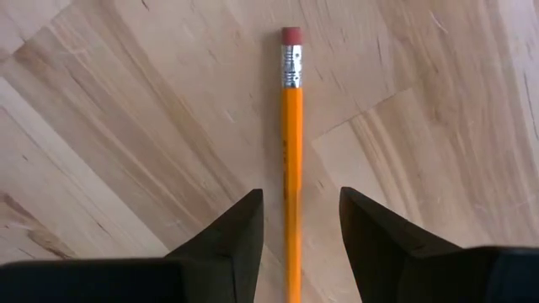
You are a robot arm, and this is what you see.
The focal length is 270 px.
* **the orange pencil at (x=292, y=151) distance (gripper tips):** 0.7 in
